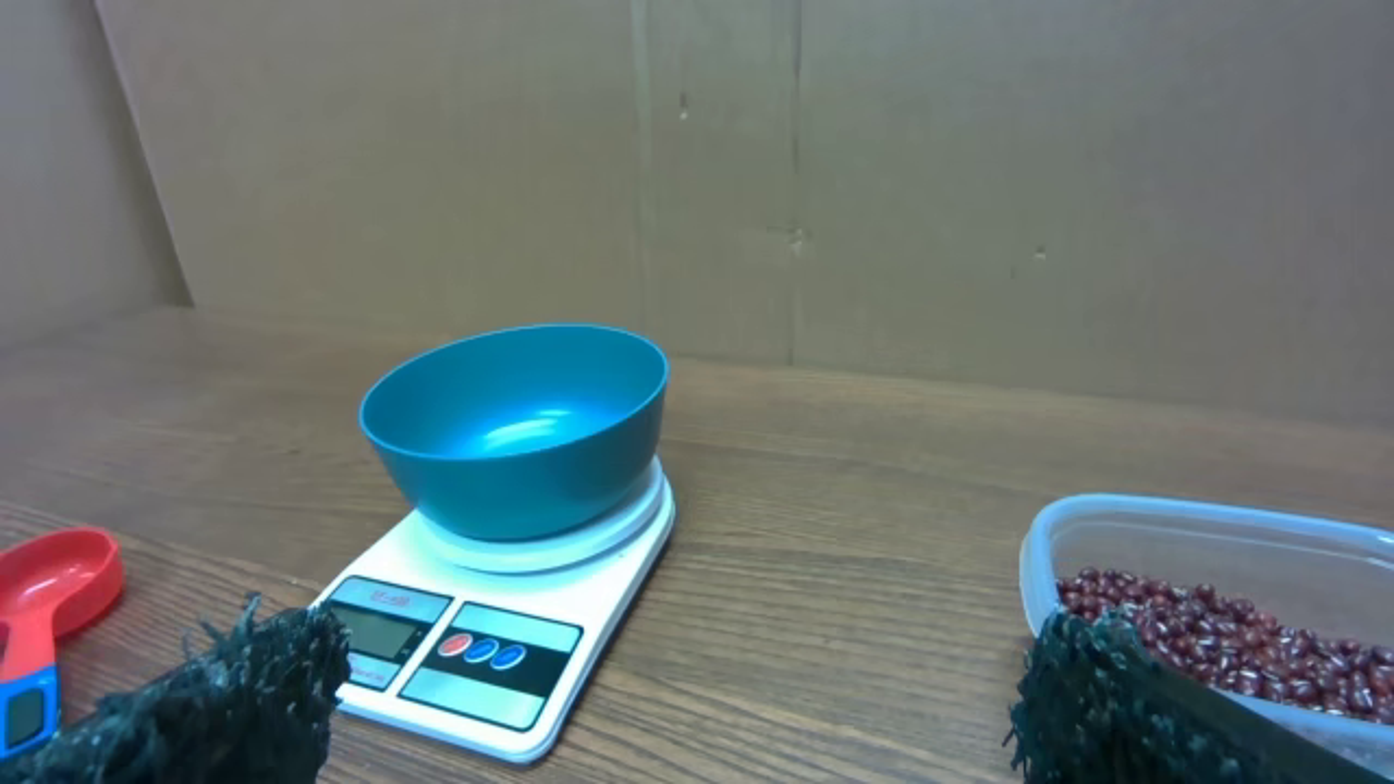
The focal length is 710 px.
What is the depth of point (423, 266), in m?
0.76
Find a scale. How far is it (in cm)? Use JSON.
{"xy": [482, 619], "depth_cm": 33.9}
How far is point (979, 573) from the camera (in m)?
0.38
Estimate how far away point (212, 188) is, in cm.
82.9
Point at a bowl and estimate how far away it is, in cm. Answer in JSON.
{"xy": [510, 423], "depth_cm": 46.2}
